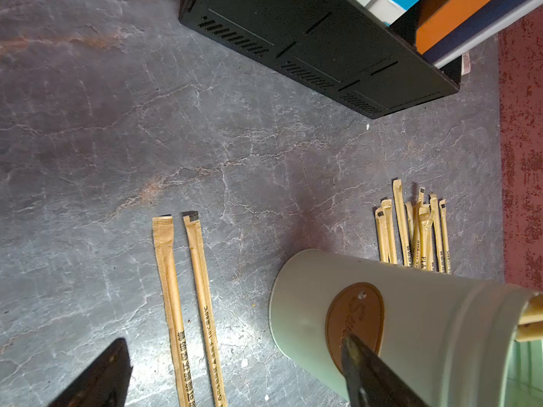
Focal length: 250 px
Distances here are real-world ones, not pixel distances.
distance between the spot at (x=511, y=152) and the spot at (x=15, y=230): 86.8 centimeters
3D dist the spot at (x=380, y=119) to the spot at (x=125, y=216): 32.5 centimeters
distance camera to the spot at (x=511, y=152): 65.5 centimeters
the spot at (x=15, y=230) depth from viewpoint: 12.9 centimeters
